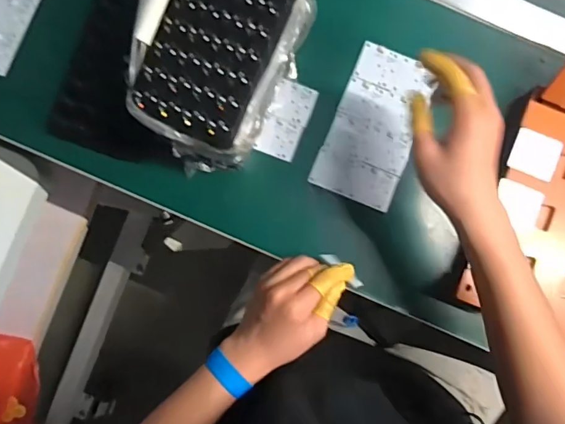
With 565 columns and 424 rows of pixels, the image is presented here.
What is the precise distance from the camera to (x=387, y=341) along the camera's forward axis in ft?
2.172

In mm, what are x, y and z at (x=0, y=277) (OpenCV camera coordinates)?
(-406, 95, 689)

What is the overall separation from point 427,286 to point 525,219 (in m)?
0.129

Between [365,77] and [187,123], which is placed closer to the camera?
[187,123]

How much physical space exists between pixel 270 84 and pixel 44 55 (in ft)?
0.887

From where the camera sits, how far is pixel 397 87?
1.800 feet

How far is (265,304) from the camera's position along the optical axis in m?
0.436

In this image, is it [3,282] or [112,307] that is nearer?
[3,282]

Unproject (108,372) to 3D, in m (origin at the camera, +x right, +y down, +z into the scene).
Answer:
(-0.434, 0.401, 1.166)

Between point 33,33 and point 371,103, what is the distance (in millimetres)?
395

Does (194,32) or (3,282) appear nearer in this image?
(194,32)

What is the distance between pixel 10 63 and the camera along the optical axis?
1.846 ft

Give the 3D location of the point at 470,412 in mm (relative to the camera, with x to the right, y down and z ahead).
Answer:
(240, 256, 578)

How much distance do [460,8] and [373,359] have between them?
1.444 ft

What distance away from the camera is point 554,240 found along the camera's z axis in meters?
0.497

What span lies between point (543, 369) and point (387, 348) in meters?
0.298

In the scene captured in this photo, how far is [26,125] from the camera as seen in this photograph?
1.797 feet

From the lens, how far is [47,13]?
0.556 meters

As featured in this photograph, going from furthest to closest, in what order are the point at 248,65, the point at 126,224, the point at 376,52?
the point at 126,224 > the point at 376,52 > the point at 248,65

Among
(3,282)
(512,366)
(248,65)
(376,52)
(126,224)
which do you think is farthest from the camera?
(126,224)

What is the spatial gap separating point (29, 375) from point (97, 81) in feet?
1.570

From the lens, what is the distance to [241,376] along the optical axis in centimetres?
44.1

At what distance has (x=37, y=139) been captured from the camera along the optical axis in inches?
21.56
